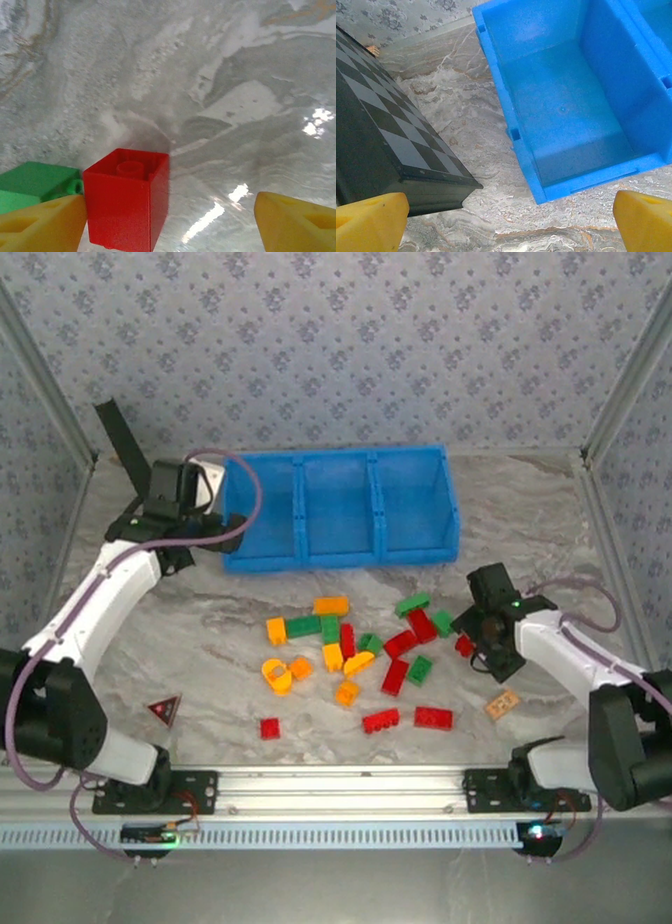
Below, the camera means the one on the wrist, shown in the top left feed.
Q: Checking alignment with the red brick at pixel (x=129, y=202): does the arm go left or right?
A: Left.
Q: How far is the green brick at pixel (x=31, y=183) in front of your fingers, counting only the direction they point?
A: 15 mm.
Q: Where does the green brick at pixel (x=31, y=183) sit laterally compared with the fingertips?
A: 74 mm to the left.
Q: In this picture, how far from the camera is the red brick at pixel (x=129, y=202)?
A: 89 mm.
